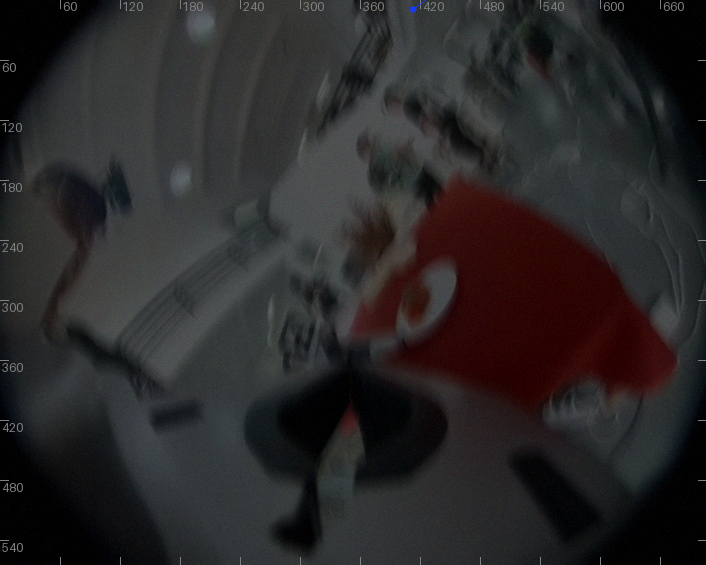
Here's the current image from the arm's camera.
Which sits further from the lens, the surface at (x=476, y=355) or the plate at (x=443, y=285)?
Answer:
the plate at (x=443, y=285)
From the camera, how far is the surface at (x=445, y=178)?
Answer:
approx. 2.4 m
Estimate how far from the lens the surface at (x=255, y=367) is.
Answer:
approx. 4.7 m
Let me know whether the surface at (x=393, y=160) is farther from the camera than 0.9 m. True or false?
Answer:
true
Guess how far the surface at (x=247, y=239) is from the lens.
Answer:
approx. 3.7 m
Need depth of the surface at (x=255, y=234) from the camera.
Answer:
approx. 3.9 m
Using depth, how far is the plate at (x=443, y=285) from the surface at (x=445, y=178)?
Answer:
approx. 3.1 m
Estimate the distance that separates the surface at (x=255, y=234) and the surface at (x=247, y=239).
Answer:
approx. 0.3 m
